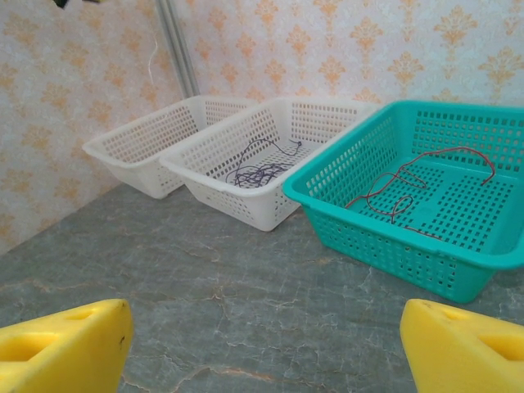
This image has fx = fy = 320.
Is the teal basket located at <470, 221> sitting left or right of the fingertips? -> right
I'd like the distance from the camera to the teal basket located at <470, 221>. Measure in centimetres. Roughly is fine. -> 44
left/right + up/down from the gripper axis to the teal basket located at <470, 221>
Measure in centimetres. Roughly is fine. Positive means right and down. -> (28, 15)
